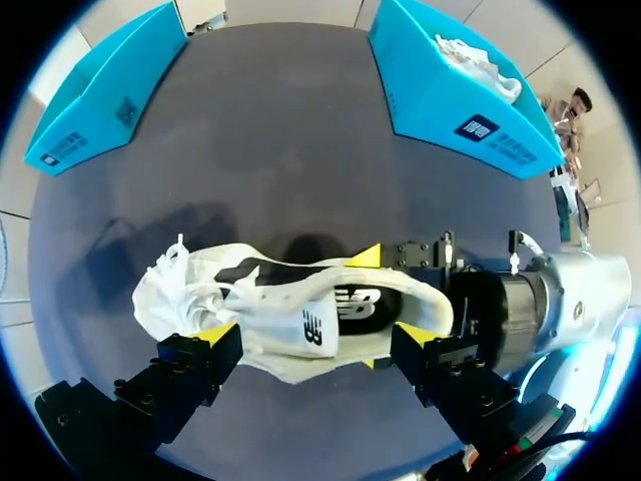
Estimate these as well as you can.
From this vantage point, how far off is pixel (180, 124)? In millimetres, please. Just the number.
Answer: 218
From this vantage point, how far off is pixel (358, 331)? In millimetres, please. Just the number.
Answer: 190
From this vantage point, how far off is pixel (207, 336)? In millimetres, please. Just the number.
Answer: 83
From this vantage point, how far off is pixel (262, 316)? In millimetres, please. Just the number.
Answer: 127
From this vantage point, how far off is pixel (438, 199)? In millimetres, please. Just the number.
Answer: 254
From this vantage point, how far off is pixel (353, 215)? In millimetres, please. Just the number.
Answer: 236
